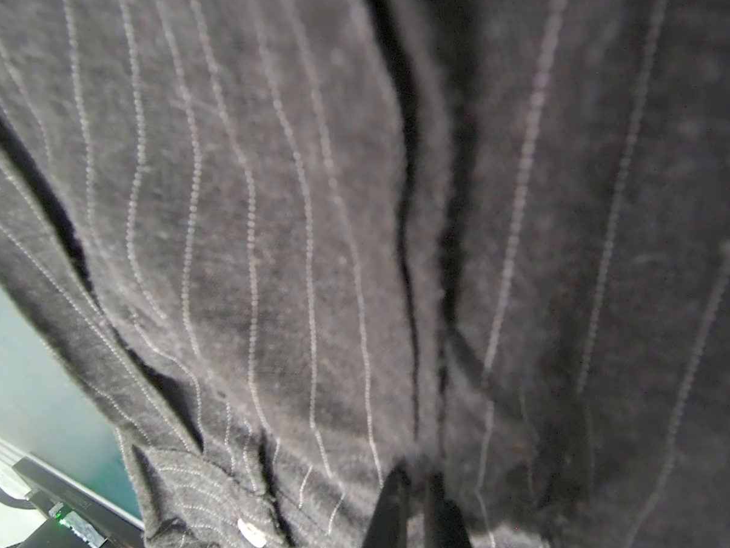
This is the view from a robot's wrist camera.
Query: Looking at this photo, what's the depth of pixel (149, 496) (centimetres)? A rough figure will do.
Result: 21 cm
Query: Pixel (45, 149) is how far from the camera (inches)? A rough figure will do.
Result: 3 in
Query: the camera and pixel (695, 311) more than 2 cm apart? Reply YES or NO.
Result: YES
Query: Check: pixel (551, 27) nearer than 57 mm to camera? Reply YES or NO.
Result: YES
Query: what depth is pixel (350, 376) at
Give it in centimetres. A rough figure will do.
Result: 8 cm
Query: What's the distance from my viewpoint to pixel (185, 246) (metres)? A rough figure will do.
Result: 0.08 m
